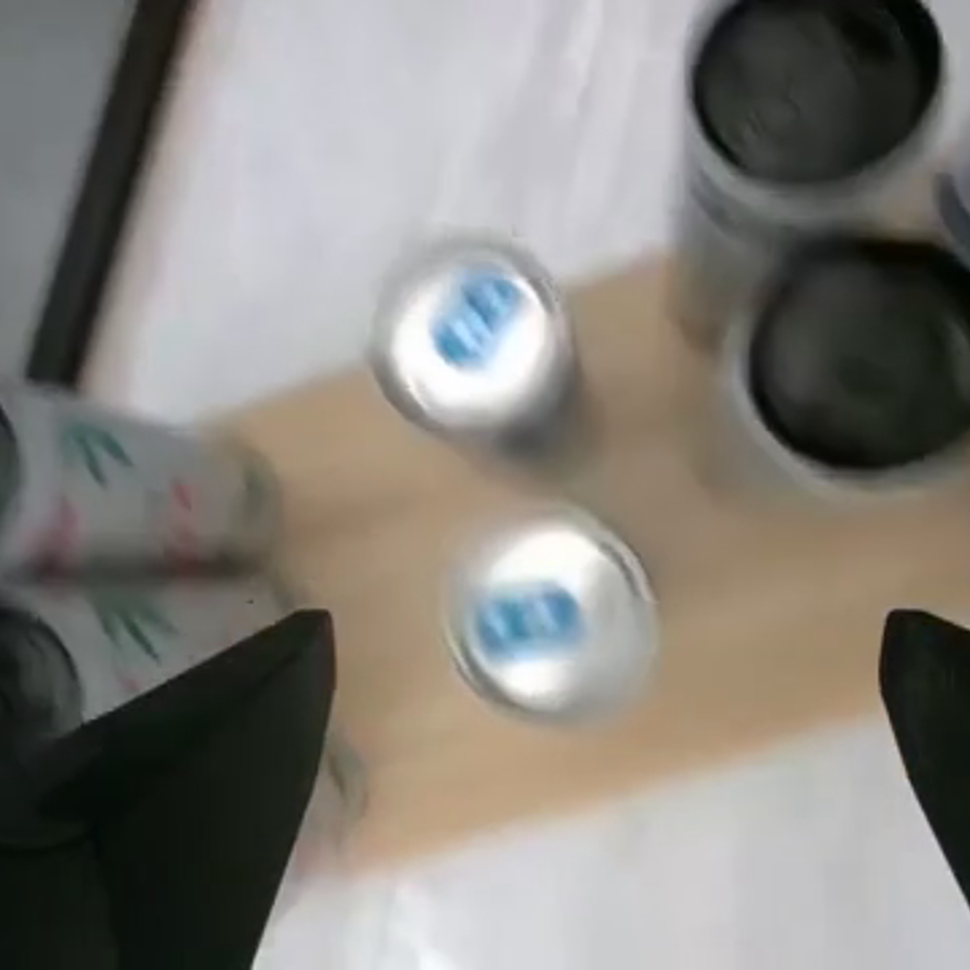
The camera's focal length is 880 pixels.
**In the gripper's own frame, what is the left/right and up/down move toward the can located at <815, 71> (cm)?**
Right by 5.5 centimetres, up by 7.8 centimetres.

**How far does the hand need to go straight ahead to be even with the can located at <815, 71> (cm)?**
11.6 centimetres.

